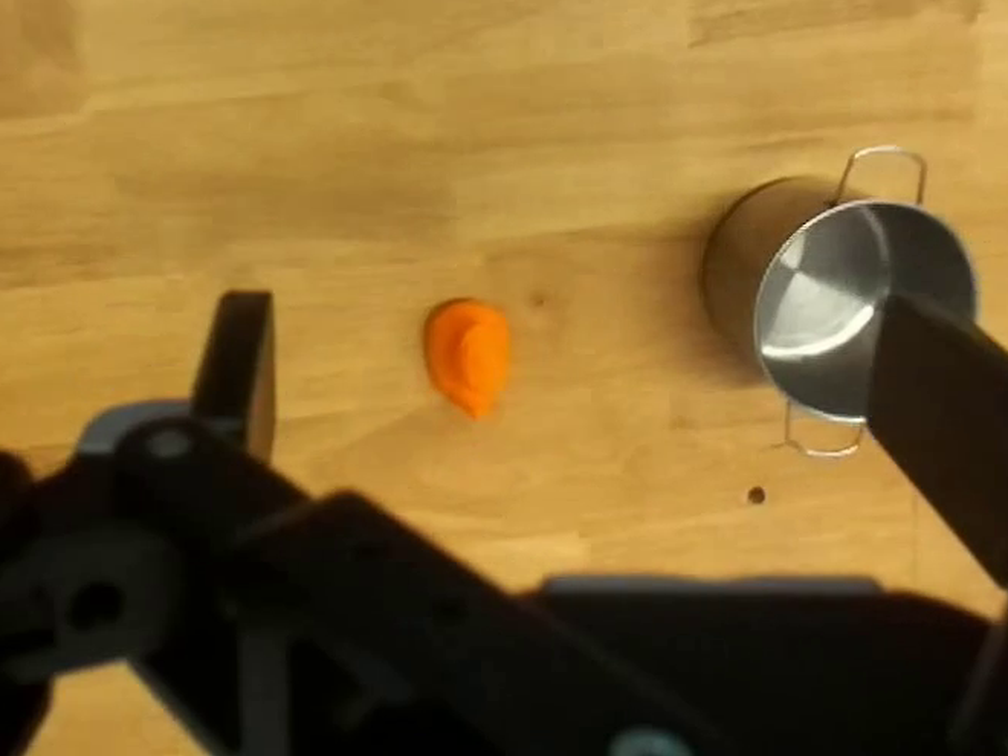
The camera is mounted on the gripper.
need width of the duck at column 469, row 355
Answer in cm. Return JSON.
=> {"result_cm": 3.9}
Find the distance between the duck at column 469, row 355 and the camera. Answer in cm. Return JSON.
=> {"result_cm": 50.4}
Roughly how far is the duck at column 469, row 355 from the pot at column 831, row 298 in the actual scene (cm)? Return JSON.
=> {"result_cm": 17.3}
